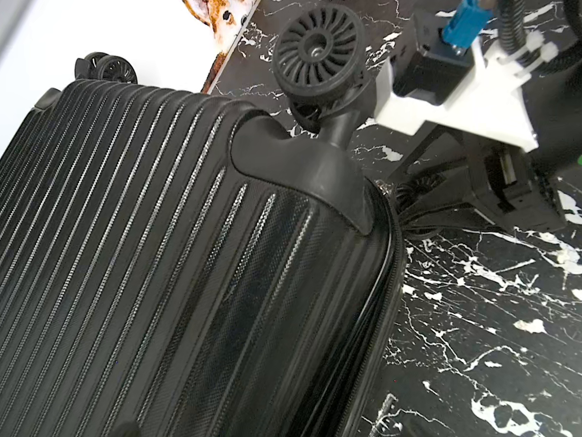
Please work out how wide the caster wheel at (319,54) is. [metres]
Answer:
0.048 metres
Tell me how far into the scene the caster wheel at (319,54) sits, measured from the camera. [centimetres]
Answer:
16.3 centimetres
